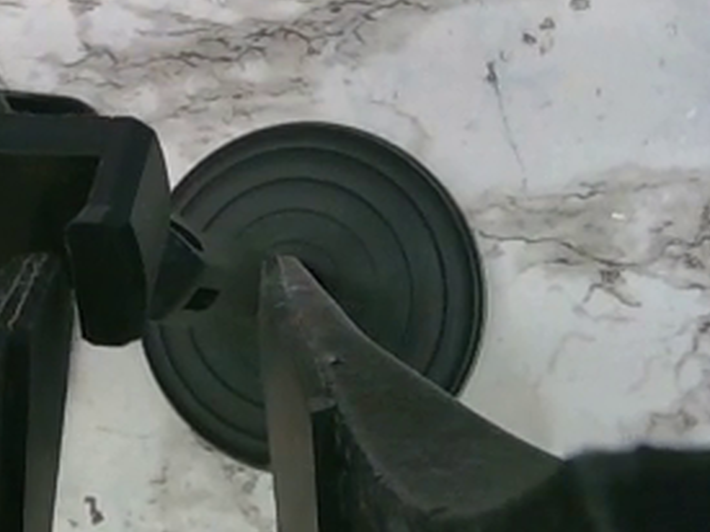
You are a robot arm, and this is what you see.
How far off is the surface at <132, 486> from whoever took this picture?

about 0.342 m

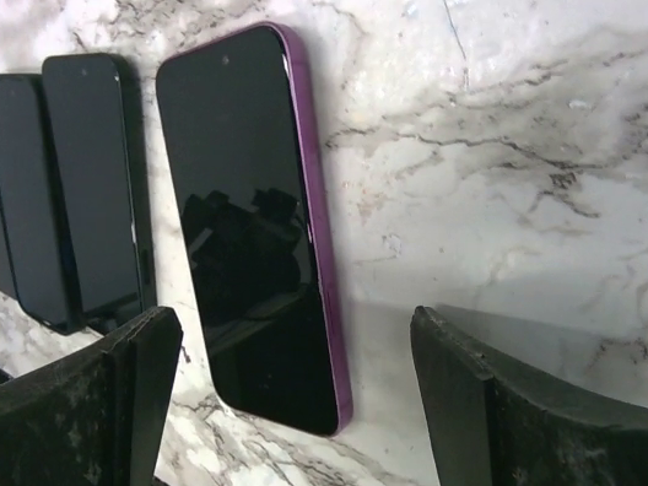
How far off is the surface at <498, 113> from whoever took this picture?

about 0.127 m

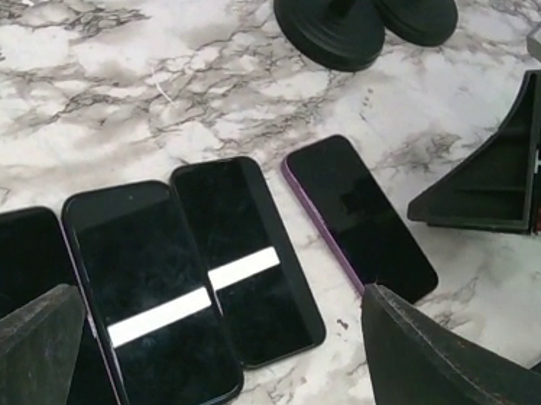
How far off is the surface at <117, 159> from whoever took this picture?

about 0.388 m

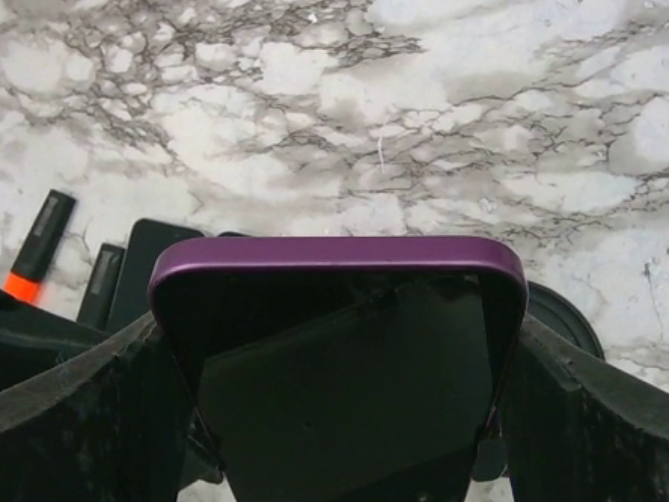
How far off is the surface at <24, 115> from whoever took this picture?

about 0.525 m

